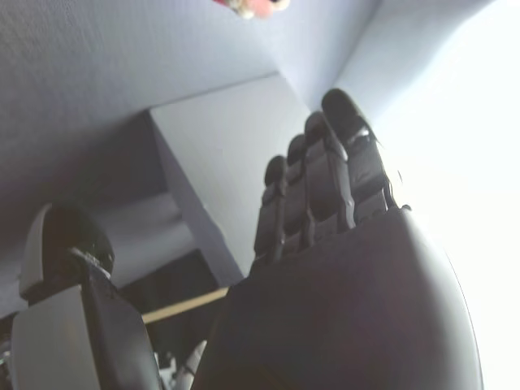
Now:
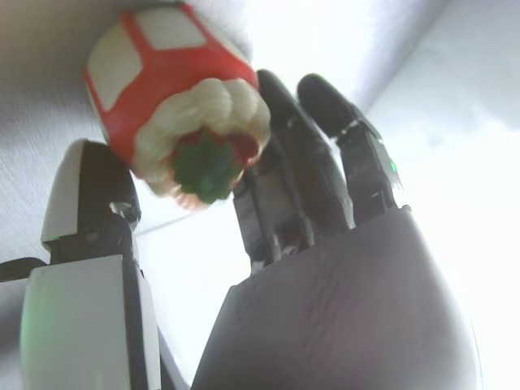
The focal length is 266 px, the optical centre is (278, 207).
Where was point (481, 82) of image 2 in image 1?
out of view
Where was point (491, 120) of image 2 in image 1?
out of view
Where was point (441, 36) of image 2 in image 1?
out of view
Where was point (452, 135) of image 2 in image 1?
out of view
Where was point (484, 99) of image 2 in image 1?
out of view
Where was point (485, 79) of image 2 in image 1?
out of view
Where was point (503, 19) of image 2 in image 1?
out of view
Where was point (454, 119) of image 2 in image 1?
out of view
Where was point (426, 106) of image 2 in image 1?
out of view
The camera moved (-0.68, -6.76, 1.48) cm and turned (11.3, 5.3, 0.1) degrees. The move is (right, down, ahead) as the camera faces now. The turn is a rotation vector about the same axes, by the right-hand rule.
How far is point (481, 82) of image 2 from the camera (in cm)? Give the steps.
Match in image 1: out of view, so can't triangulate
Depth by eye: about 20.0 cm
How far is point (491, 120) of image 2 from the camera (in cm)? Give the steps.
Match in image 1: out of view, so can't triangulate
Depth by eye: about 20.0 cm
